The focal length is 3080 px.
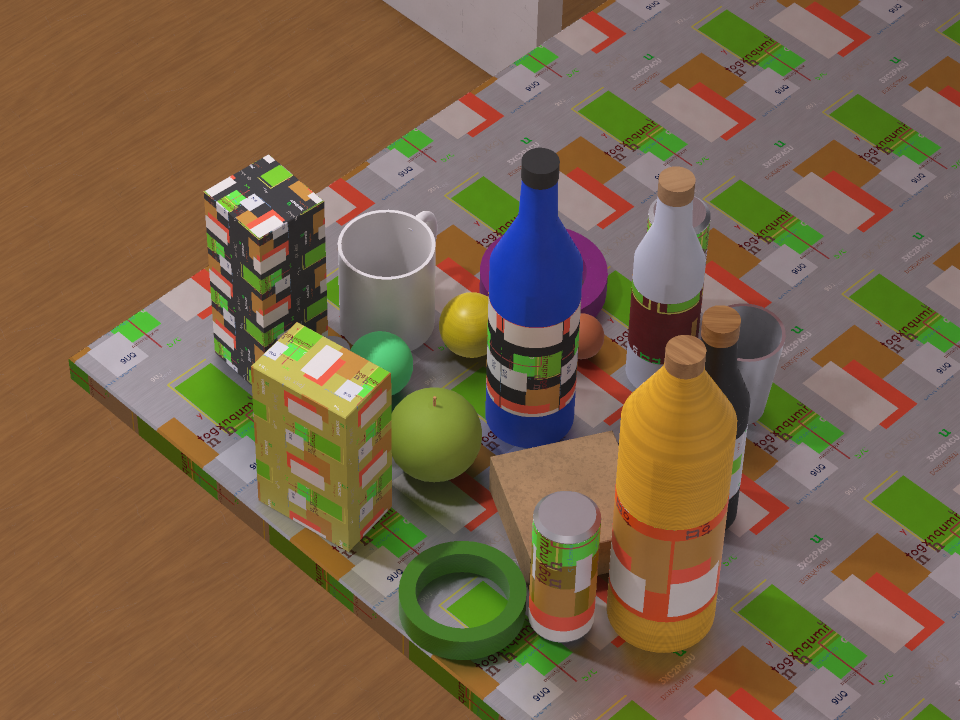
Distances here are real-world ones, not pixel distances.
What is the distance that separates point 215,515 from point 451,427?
123.9cm

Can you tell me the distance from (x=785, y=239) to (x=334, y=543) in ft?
1.753

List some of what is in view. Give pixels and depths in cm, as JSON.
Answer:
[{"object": "bottle", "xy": [665, 278], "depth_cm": 254.9}, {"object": "ball", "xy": [465, 324], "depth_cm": 263.9}]

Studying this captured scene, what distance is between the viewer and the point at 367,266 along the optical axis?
8.879ft

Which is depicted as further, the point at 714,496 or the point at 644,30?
the point at 644,30

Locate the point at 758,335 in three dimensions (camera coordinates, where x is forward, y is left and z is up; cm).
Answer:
(261.6, -23.6, 2.1)

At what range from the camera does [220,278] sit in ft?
8.505

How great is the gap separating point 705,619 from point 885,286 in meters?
0.435

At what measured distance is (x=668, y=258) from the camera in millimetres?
2540

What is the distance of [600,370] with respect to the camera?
2.672m

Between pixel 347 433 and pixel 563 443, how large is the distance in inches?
8.66

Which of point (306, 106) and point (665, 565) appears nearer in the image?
point (665, 565)

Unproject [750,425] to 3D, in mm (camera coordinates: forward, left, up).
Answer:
(2632, -231, -56)

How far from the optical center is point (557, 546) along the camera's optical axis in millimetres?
2379

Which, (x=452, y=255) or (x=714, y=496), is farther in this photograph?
(x=452, y=255)

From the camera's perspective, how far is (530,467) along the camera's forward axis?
8.333 ft

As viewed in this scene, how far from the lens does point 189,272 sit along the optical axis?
4005mm

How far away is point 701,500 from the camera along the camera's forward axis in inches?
91.85
